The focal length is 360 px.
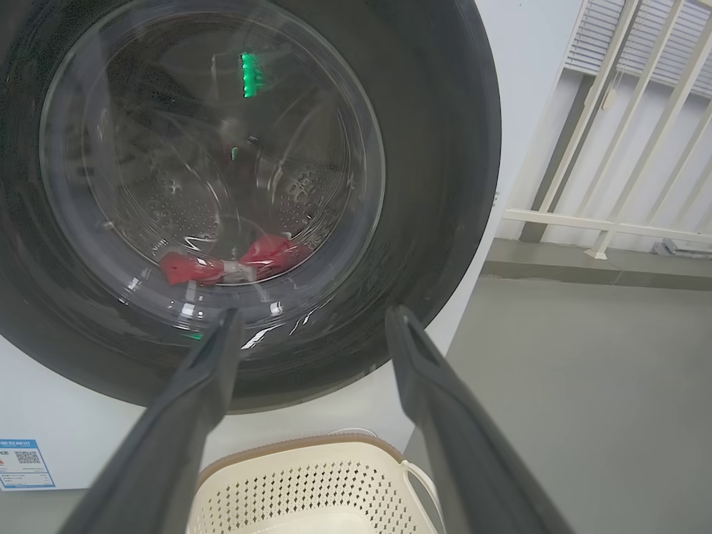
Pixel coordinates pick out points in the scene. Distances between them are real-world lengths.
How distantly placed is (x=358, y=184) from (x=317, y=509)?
1.617ft

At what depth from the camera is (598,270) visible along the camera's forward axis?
5.692 feet

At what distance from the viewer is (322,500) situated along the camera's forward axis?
0.540 metres

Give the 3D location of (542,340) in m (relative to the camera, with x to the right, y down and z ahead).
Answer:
(0.586, 0.235, 1.202)

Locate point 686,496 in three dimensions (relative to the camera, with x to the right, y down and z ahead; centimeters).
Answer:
(66.5, 46.1, 74.2)

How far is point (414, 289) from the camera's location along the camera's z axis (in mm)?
394

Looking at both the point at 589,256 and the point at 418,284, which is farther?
the point at 589,256

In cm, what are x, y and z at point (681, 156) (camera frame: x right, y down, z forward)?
(143.6, -49.1, 173.9)

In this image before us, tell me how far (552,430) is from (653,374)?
554 millimetres

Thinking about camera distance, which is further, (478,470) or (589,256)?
(589,256)

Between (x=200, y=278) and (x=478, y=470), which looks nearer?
(x=478, y=470)

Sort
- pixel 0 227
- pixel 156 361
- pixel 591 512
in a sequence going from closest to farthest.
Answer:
pixel 0 227
pixel 156 361
pixel 591 512

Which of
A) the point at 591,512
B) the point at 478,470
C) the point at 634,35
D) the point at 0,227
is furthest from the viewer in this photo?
the point at 634,35

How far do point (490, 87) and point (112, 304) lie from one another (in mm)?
408

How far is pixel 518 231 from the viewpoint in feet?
6.267

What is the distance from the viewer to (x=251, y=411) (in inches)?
16.19

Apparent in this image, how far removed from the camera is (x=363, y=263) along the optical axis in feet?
1.314

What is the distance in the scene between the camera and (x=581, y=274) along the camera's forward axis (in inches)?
67.58

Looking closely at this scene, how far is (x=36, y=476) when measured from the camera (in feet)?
1.408

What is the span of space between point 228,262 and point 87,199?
175 mm

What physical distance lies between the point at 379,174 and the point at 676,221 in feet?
7.193

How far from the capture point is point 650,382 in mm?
1104

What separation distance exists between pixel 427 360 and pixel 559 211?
6.609 ft
